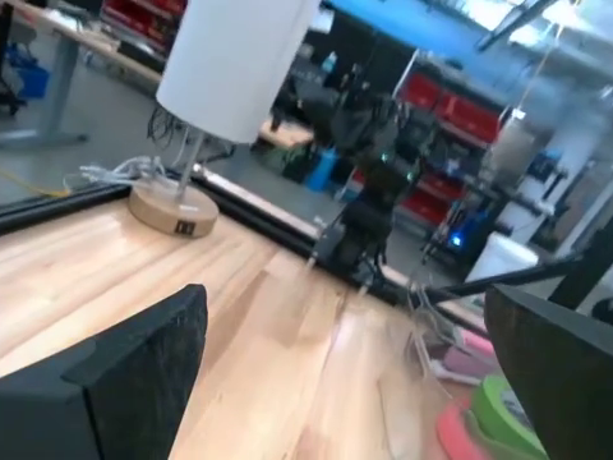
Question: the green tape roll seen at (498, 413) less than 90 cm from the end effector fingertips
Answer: yes

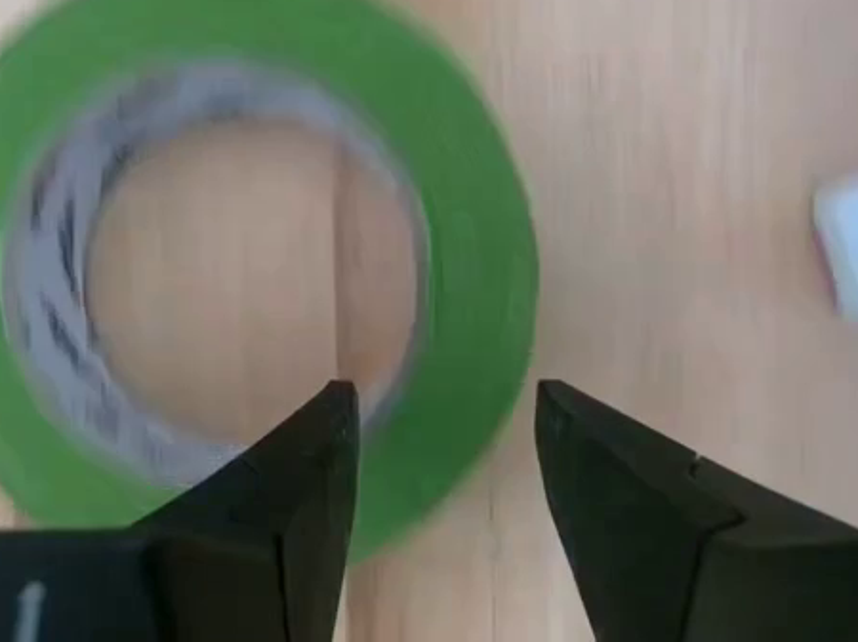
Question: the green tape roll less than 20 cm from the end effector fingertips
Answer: yes

